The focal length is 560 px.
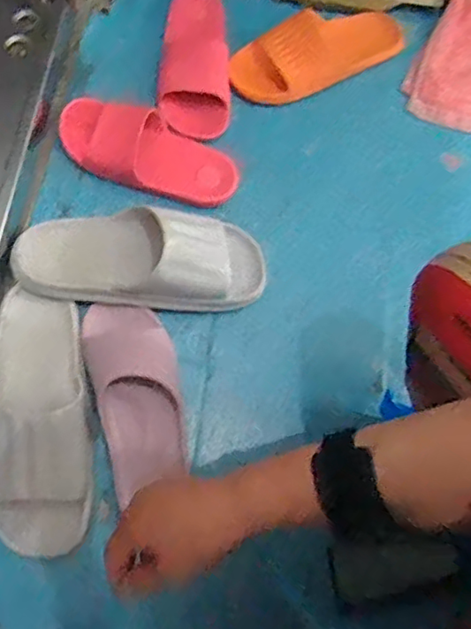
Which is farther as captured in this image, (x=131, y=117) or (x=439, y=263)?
(x=131, y=117)

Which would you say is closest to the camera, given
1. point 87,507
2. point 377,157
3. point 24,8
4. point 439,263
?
point 439,263

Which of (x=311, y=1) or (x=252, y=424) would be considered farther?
(x=311, y=1)

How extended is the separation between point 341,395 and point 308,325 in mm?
86

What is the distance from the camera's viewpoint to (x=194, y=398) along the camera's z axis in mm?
640

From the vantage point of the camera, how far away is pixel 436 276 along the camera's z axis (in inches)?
16.92

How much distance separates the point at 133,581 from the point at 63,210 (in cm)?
44.5

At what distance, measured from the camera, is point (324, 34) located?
2.466 feet

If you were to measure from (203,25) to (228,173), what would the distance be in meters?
0.191

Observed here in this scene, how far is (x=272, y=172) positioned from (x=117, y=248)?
24.7cm

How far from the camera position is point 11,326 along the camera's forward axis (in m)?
0.597

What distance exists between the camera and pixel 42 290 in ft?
2.032

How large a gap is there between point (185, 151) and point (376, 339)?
32.3 centimetres

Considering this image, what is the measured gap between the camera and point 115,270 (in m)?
0.609

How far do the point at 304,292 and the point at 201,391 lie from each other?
17.3 centimetres

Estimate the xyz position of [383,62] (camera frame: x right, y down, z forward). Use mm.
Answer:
(200, -351, 793)

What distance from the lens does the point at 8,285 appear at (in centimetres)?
62.7

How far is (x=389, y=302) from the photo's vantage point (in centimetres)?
72.9

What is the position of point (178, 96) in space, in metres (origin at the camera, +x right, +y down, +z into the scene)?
(-0.075, -0.289, 0.721)

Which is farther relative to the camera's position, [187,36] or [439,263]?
[187,36]

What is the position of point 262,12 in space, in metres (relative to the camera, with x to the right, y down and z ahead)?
(0.039, -0.455, 0.826)

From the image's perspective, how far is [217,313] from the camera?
2.173 ft

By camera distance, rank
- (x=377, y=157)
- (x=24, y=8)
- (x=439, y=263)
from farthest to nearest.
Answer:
1. (x=377, y=157)
2. (x=24, y=8)
3. (x=439, y=263)
